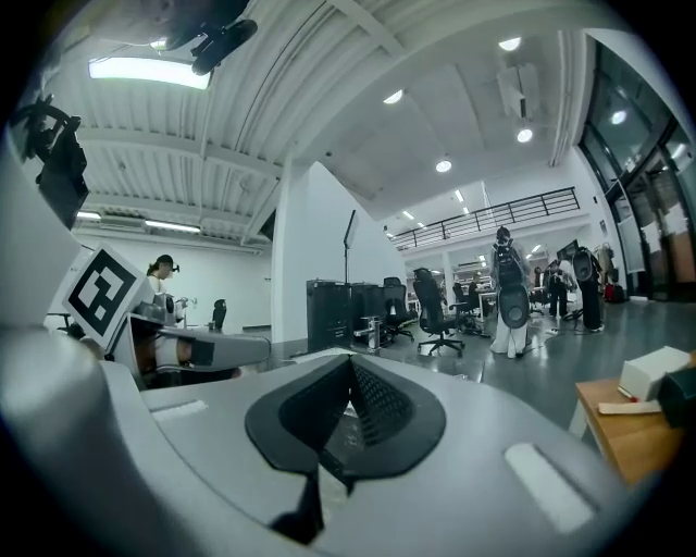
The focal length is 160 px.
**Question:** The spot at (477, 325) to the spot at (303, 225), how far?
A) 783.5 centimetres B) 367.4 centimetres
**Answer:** B) 367.4 centimetres

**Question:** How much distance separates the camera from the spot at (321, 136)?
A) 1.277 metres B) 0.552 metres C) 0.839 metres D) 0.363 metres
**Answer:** A) 1.277 metres

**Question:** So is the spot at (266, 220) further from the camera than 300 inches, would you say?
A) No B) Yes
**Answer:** A) No

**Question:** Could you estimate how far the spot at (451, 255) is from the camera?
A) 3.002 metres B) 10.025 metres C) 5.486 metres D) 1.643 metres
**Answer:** C) 5.486 metres

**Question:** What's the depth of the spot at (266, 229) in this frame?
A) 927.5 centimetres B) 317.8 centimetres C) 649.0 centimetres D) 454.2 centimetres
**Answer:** B) 317.8 centimetres

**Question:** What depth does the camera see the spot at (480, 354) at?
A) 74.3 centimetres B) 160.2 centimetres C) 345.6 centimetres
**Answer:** B) 160.2 centimetres

